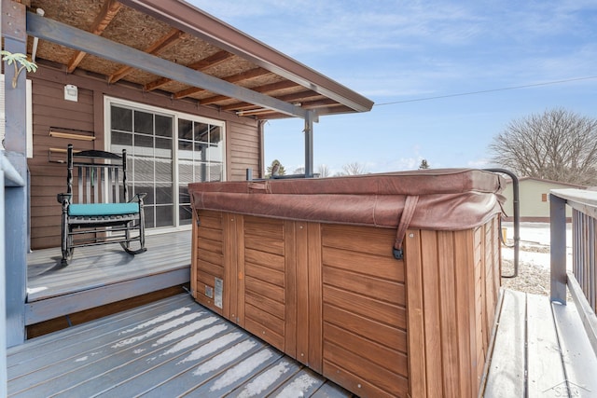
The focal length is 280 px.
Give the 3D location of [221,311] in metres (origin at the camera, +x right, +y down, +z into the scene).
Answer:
(-0.56, 0.82, 2.04)

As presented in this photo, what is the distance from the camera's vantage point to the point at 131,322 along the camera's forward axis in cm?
197

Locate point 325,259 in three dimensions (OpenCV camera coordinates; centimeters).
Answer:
(13, 30, 138)

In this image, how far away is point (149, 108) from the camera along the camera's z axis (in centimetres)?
404

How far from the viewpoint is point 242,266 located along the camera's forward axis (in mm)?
1871

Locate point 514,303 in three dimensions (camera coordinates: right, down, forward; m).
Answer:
(1.69, 0.82, 2.18)

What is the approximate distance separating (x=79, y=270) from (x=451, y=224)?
2748 millimetres

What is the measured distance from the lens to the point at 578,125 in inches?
599

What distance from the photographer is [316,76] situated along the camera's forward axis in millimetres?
3217

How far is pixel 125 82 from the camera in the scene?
3.75 m

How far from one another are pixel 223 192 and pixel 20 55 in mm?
1369

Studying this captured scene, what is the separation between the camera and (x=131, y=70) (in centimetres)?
322

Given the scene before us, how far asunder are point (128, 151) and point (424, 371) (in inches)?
166

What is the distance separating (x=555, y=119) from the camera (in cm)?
1591

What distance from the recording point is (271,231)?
165 centimetres

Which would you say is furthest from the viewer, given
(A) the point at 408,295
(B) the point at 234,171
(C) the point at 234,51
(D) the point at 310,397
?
(B) the point at 234,171

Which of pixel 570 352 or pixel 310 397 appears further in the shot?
pixel 570 352

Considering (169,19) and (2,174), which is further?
(169,19)

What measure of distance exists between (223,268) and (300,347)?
832 mm

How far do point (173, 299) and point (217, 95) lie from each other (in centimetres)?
312

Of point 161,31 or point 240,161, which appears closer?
point 161,31

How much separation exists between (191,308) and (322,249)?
1.42 meters

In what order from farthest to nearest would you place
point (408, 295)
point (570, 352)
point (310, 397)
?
point (570, 352) > point (310, 397) > point (408, 295)
